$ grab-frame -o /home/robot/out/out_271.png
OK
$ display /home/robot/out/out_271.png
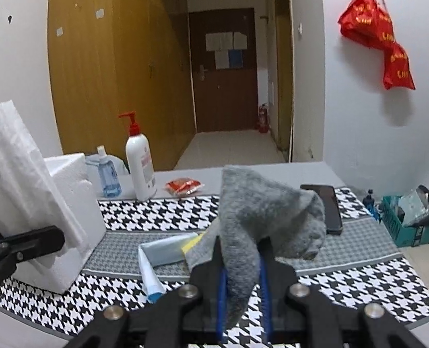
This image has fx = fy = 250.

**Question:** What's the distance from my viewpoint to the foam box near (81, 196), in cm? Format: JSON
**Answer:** {"estimate_cm": 37}

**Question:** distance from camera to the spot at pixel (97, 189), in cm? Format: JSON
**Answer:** {"estimate_cm": 64}

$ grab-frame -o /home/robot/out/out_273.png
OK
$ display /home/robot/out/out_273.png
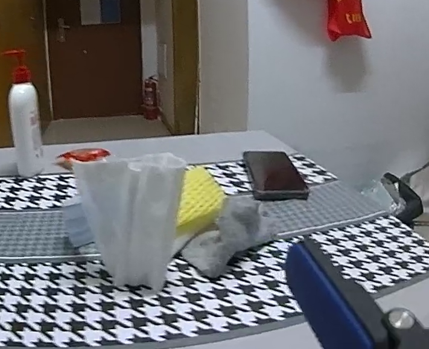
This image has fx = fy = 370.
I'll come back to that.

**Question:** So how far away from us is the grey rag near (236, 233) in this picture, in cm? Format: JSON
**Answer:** {"estimate_cm": 34}

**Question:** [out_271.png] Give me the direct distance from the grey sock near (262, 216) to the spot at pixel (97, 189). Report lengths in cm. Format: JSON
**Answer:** {"estimate_cm": 65}

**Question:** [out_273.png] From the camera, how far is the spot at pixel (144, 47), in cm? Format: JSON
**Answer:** {"estimate_cm": 383}

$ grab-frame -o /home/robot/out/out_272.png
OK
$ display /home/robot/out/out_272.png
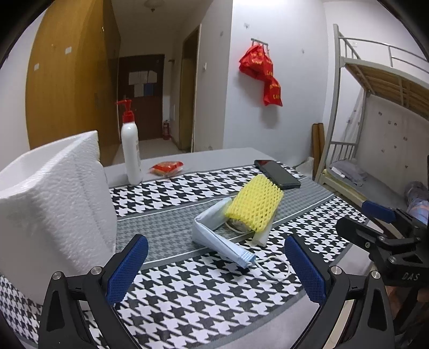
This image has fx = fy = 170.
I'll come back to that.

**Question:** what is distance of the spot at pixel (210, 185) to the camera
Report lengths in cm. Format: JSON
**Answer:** {"estimate_cm": 38}

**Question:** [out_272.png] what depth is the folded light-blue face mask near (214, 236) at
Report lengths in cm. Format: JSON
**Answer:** {"estimate_cm": 19}

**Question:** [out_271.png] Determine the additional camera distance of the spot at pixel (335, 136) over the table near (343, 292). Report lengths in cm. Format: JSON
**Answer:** {"estimate_cm": 108}

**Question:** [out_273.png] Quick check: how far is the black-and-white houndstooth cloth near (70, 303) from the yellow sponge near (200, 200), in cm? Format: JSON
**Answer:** {"estimate_cm": 17}

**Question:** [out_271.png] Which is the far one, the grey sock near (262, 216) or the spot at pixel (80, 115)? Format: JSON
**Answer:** {"estimate": "spot at pixel (80, 115)"}

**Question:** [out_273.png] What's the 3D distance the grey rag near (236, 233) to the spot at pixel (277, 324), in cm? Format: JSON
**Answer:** {"estimate_cm": 10}

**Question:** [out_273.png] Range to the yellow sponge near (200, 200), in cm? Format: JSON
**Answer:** {"estimate_cm": 39}

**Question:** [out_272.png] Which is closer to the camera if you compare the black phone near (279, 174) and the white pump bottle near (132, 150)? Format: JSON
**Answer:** {"estimate": "white pump bottle"}

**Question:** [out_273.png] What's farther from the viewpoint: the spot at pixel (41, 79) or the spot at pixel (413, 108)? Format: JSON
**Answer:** {"estimate": "spot at pixel (41, 79)"}

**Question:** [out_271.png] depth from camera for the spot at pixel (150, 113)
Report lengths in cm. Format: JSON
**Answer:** {"estimate_cm": 210}

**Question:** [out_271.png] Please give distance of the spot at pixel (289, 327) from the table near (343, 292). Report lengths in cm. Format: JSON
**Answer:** {"estimate_cm": 27}

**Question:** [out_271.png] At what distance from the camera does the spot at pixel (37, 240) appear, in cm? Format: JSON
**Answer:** {"estimate_cm": 13}

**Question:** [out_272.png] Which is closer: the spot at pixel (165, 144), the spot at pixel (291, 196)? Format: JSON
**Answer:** {"estimate": "spot at pixel (291, 196)"}

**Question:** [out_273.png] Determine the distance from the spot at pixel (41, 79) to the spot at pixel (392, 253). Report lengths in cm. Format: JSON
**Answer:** {"estimate_cm": 358}

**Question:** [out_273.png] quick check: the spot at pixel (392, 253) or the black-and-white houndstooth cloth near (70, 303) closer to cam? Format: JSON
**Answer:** {"estimate": "black-and-white houndstooth cloth near (70, 303)"}

